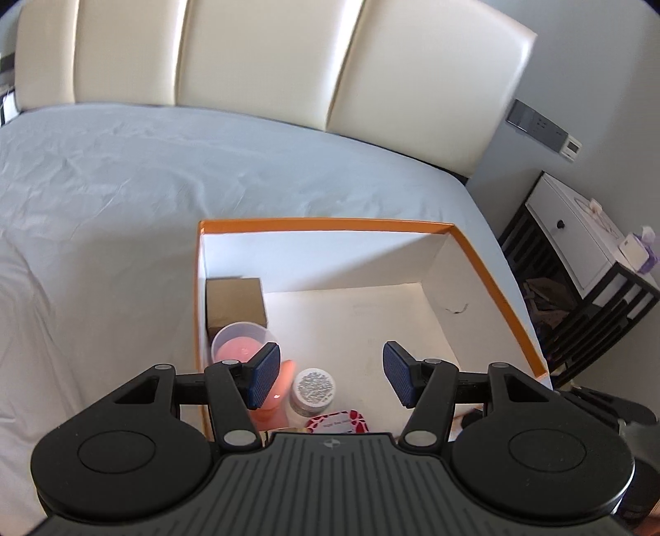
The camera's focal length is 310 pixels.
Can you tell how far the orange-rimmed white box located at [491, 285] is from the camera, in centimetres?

31.2 centimetres.

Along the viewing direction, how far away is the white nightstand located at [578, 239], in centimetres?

65.9 centimetres.

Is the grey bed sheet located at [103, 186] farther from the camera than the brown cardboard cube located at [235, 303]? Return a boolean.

True

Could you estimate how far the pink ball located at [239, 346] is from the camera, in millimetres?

261 millimetres.

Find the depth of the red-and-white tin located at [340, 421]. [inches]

10.4 inches.

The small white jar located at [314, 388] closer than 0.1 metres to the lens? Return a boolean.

False

